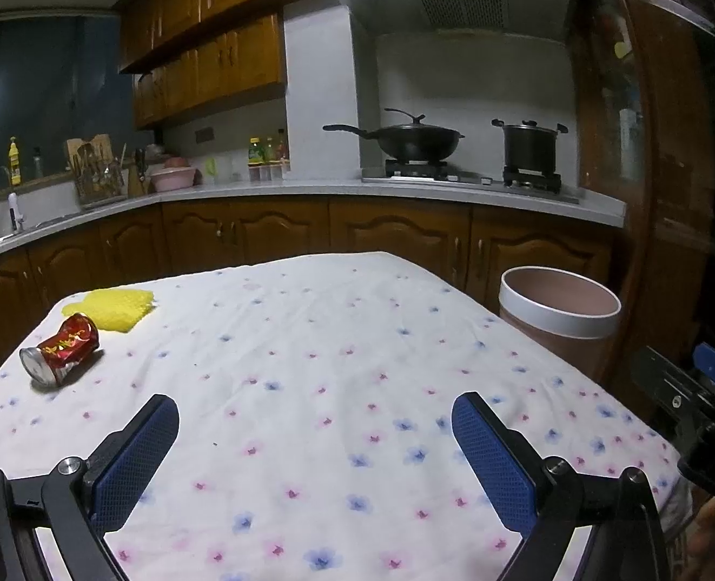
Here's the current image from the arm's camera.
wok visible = Yes
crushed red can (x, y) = (61, 349)
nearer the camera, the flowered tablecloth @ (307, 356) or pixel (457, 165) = The flowered tablecloth @ (307, 356)
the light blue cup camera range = Can't see any light blue cup
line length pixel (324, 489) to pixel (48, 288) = 136 cm
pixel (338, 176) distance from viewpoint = 133 cm
